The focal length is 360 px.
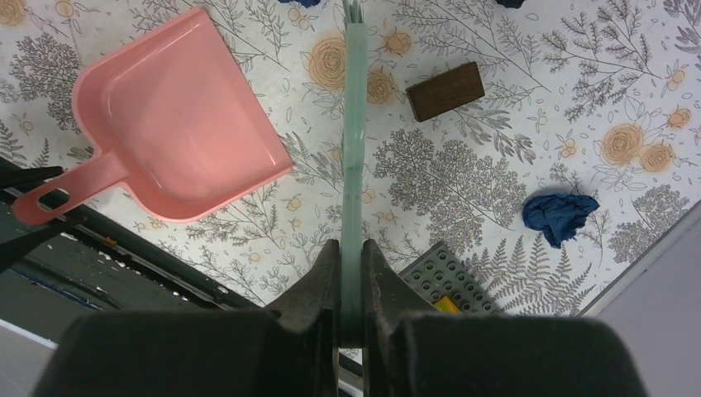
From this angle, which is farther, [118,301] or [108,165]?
[118,301]

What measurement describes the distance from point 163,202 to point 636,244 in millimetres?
474

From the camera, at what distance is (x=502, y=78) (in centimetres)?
30.9

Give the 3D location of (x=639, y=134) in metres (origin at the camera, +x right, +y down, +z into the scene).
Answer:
(0.268, -0.064, 0.332)

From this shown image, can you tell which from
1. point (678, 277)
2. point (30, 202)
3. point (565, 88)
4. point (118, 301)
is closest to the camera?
point (30, 202)

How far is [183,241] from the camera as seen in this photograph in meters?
0.340

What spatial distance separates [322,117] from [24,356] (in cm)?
39.4

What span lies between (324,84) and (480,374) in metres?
0.297

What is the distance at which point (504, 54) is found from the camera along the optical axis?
303 mm

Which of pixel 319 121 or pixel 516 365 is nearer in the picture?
pixel 516 365

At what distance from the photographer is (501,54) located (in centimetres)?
30.3

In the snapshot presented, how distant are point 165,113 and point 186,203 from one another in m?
0.081

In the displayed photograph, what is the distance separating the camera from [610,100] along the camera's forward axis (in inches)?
12.63

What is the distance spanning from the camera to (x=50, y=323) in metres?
0.355

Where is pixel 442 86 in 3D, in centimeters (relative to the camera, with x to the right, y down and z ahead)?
(7.4, -9.6, 29.6)

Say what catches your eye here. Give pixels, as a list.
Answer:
- green brush [354, 124]

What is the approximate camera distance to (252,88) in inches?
11.80

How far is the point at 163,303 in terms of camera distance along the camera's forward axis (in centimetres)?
35.8
